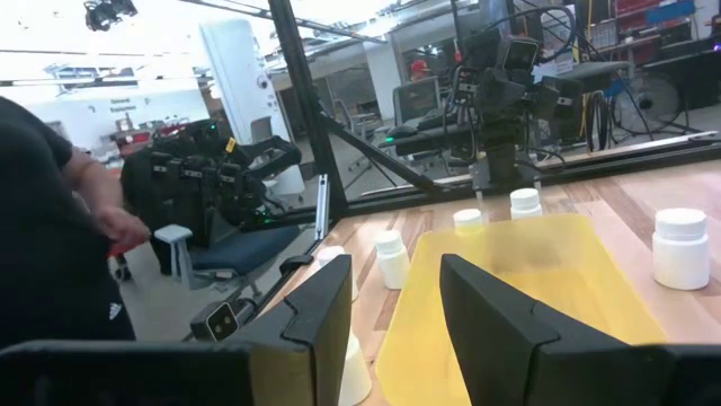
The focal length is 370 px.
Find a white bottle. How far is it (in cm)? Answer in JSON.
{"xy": [682, 255], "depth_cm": 33.6}
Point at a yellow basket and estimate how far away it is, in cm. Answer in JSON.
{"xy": [544, 253], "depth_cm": 43.7}
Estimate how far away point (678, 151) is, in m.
0.638
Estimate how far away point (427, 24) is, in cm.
386.9
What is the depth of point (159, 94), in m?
3.941
